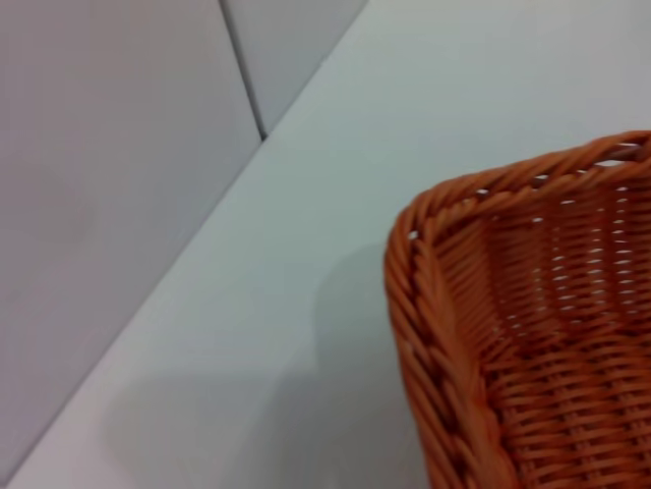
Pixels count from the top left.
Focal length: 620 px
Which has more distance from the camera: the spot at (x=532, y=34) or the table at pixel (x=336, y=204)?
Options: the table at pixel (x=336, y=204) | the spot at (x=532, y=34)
the spot at (x=532, y=34)
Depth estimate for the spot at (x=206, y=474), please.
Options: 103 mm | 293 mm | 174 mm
293 mm
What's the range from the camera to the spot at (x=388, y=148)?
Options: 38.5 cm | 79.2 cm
38.5 cm
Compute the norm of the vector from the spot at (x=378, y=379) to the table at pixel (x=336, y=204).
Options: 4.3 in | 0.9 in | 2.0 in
4.3 in
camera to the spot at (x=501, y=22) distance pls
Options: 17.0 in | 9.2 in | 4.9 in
17.0 in
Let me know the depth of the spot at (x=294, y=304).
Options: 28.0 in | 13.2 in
13.2 in
